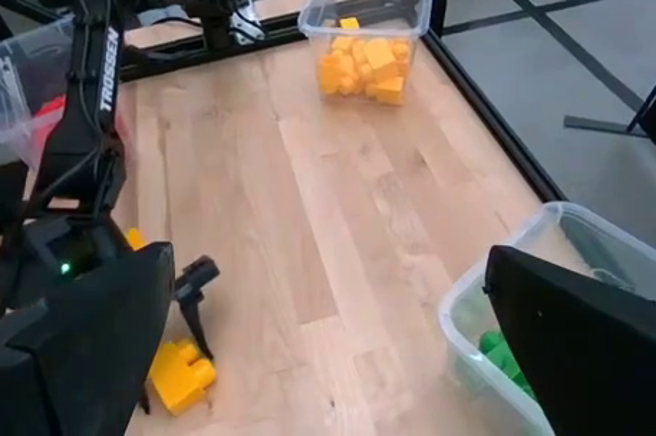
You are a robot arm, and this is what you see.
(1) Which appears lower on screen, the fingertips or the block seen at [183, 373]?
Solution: The block seen at [183, 373] is lower in the photo.
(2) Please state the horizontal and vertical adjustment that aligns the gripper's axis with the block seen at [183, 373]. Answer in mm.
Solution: Go 127 mm left and 309 mm down.
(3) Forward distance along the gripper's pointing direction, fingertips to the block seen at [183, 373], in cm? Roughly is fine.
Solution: The block seen at [183, 373]: 29 cm.
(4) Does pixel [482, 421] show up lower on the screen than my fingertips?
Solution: Yes.
